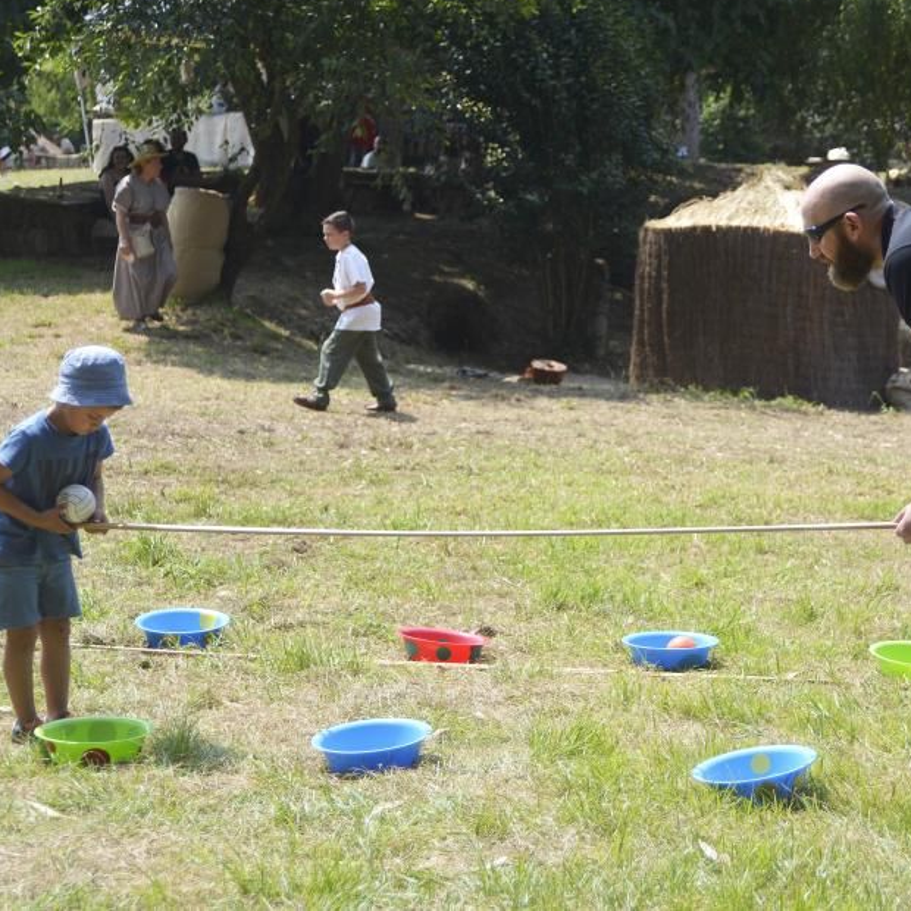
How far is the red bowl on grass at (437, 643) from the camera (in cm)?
682.0
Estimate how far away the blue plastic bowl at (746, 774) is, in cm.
523.0
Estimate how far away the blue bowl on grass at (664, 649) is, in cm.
668.8
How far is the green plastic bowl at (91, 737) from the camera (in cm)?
536.3
